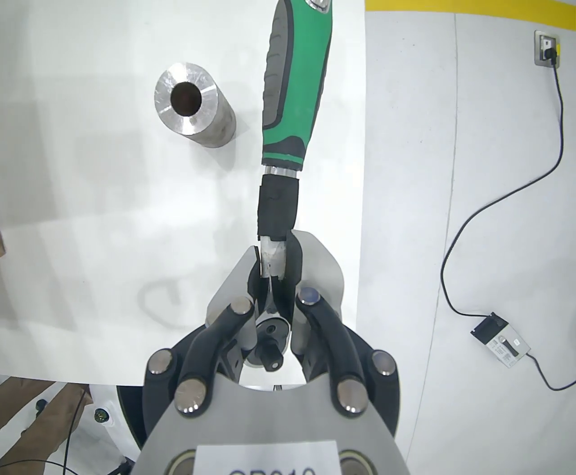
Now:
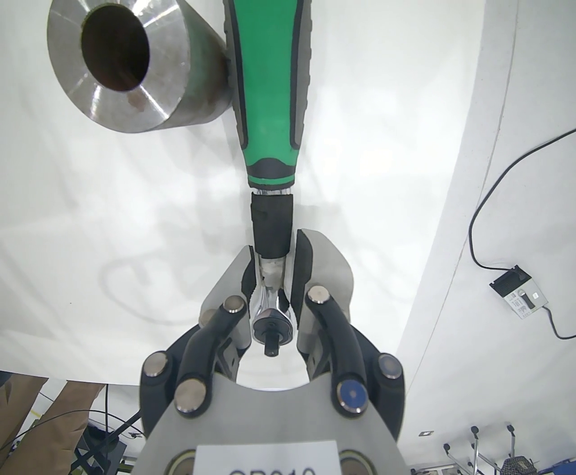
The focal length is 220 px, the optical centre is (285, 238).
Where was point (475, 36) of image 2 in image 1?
[363, 105]
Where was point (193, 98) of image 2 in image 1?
[216, 125]
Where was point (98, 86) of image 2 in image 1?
[174, 113]
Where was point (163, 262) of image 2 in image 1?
[171, 242]
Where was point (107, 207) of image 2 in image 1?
[141, 196]
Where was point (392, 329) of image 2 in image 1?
[345, 309]
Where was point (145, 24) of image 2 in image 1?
[201, 91]
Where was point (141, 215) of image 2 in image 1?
[164, 203]
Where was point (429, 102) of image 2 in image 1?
[342, 139]
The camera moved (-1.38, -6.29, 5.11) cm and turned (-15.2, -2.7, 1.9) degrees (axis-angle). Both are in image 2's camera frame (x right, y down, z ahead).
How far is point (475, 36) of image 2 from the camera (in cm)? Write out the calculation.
In image 1: (363, 105)
Lens distortion: too large to triangulate
Depth ≈ 7.8 cm
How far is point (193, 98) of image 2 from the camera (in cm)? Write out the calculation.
In image 1: (216, 125)
Lens distortion: too large to triangulate
Depth ≈ 6.2 cm
